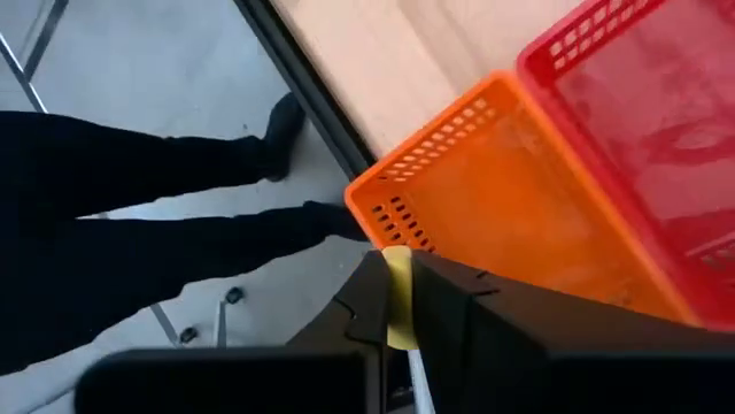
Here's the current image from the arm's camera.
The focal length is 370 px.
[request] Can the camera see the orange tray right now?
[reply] yep
